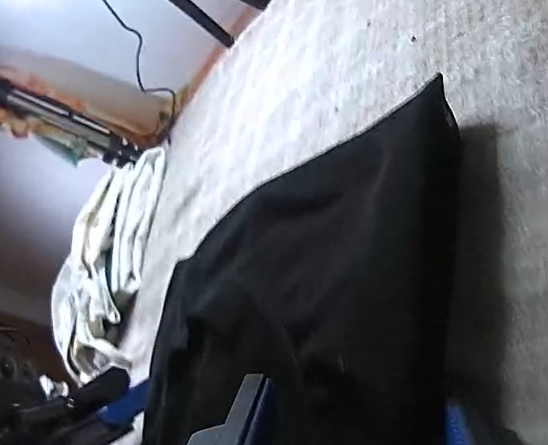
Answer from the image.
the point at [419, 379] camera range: 4.2 in.
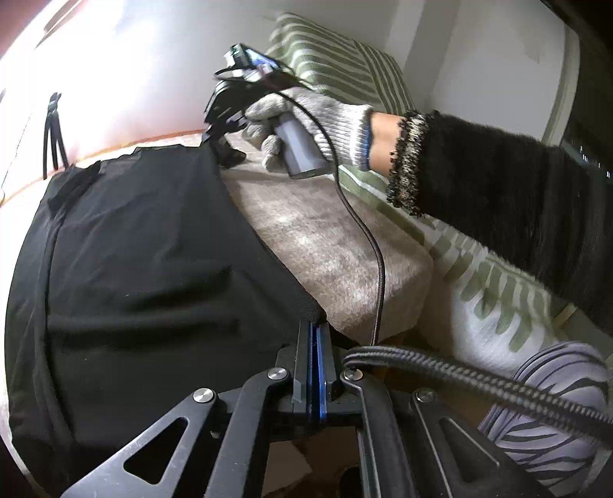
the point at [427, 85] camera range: 32.5 in.
